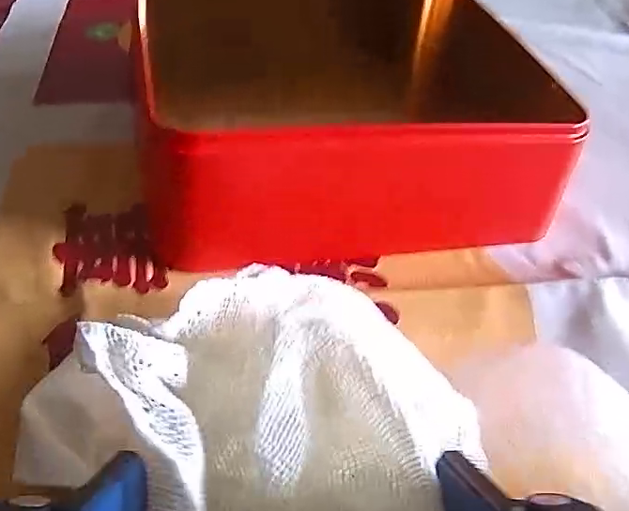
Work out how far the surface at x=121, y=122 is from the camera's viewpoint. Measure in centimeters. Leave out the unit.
34.1
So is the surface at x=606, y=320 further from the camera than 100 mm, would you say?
Yes.
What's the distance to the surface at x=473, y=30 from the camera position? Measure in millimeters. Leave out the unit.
363
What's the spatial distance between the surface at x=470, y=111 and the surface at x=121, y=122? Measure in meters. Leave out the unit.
0.182
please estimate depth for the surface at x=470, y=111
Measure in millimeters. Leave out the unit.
367
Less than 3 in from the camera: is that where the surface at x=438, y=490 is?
No.
